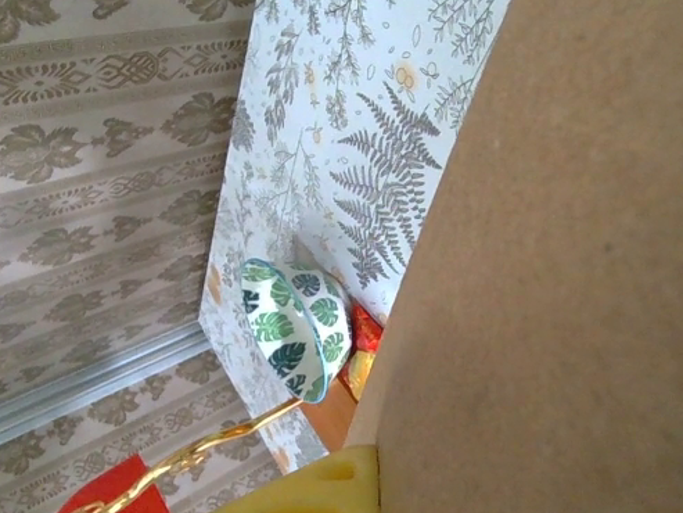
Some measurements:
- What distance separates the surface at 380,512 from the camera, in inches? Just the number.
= 2.8
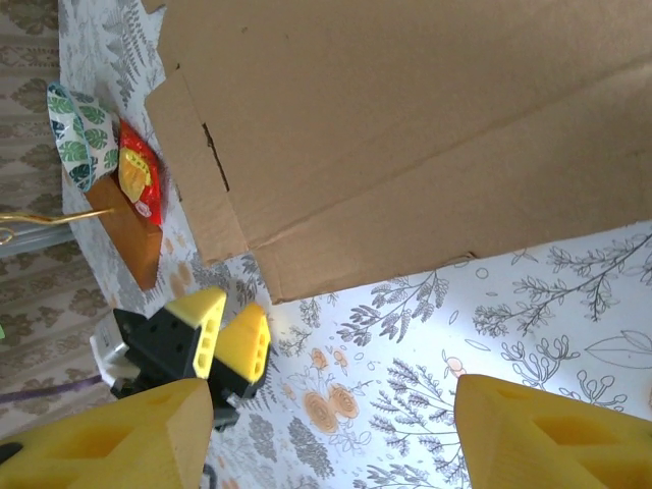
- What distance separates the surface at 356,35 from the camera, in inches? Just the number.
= 7.9
